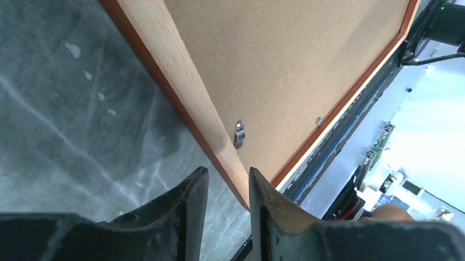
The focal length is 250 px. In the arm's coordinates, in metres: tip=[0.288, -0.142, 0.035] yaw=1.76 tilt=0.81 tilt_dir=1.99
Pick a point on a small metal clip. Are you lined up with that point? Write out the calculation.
Small metal clip: at (239, 126)
Going straight down, the gripper lands at: (205, 153)
Offset right in the picture ≈ 0.032 m
Offset up in the picture ≈ 0.004 m
Picture right, in the arm's axes = (cos(yaw), sin(yaw)) = (cos(1.76), sin(1.76)) = (-0.188, 0.982)
Picture up, in the arm's axes = (-sin(yaw), cos(yaw)) = (-0.982, -0.188)
Move = offset right · picture right + offset up · picture up = 0.032 · (-0.188, 0.982) + 0.004 · (-0.982, -0.188) = (-0.010, 0.031) m
New position = tip + move = (0.288, -0.142) + (-0.010, 0.031) = (0.278, -0.111) m
Length of the move = √((-0.010)² + 0.031²) = 0.033 m
Lined up (within 0.02 m)? 0.033 ≥ 0.02, so no
